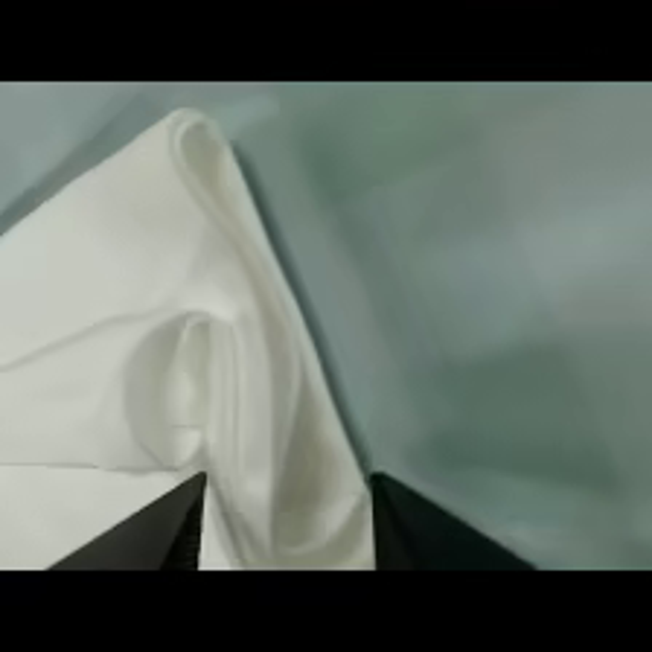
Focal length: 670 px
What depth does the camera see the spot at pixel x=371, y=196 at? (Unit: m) Close to 0.155 metres.
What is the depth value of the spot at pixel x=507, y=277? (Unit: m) It's 0.141 metres away.
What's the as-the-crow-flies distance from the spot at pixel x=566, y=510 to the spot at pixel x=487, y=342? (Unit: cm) About 4.3 centimetres.
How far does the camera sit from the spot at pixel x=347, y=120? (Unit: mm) Around 151 millimetres.
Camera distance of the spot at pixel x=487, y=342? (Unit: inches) Approximately 5.9 inches.
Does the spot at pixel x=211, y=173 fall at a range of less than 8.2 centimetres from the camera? no
